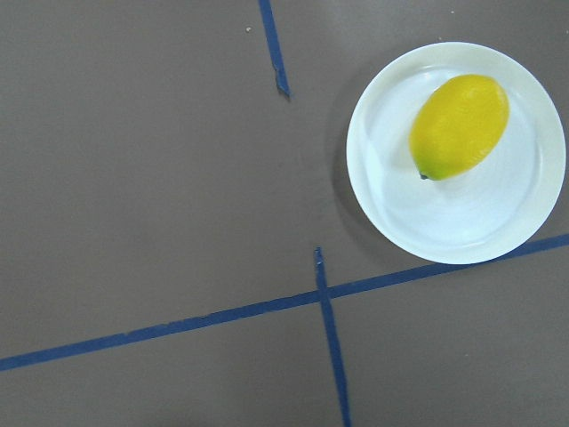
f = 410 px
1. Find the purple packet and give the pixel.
I don't see any purple packet in this image.
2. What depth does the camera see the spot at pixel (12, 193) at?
347 mm.
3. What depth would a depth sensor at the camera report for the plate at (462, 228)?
357 mm.
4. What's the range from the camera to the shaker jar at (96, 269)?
I can't find the shaker jar in this picture.
